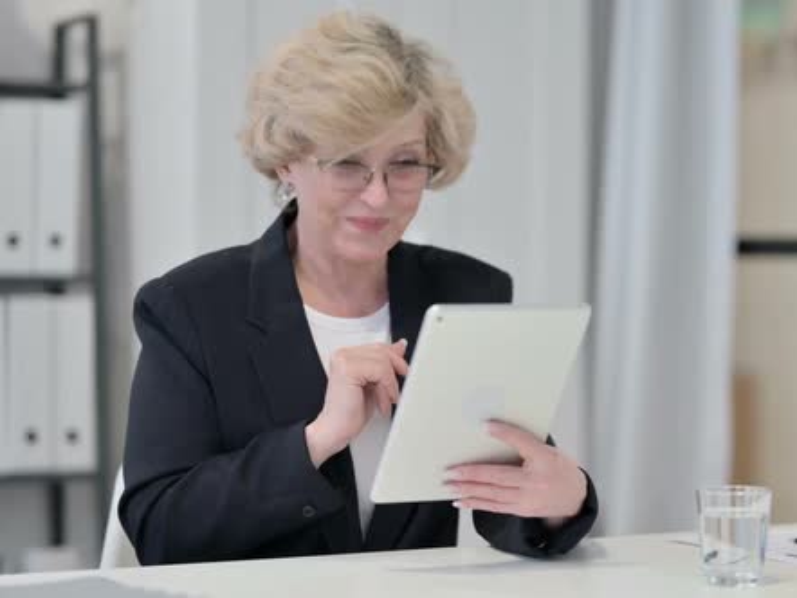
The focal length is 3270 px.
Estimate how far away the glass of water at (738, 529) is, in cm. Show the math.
Endpoints: (733, 484), (733, 585)
Real span: about 11.3 cm
Span in pixels = 585 - 484 = 101 px
Distance from the camera = focal length * real span / span in pixels = 3270 * 11.3 / 101 = 365.9 cm
